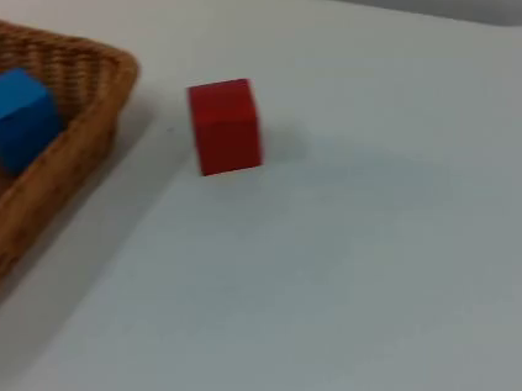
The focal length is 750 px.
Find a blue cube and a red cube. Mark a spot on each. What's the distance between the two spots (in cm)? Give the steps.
Blue cube: pixel (11, 110), depth ≈ 54.9 cm
Red cube: pixel (222, 105), depth ≈ 56.4 cm
Difference across the image ≈ 15.1 cm
Depth difference = 56.4 − 54.9 = 1.5 cm
Straight-line distance = √(difference across the image² + depth difference²) = √(15.1² + 1.5²) = 15.2 cm
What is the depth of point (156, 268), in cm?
52.7
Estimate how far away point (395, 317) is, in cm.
49.1
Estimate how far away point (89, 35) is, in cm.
72.6
